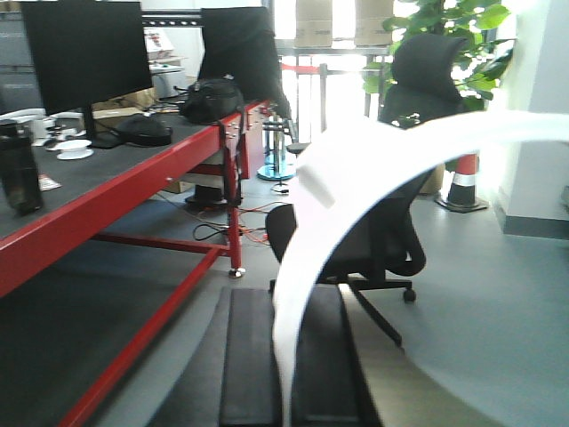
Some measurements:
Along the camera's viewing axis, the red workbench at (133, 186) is 1.14 metres out.
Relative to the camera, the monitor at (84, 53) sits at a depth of 1.37 metres.
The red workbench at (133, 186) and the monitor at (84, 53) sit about 0.53 metres from each other.
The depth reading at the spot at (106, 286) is 2.17 metres.
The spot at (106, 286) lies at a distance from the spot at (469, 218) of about 2.21 metres.
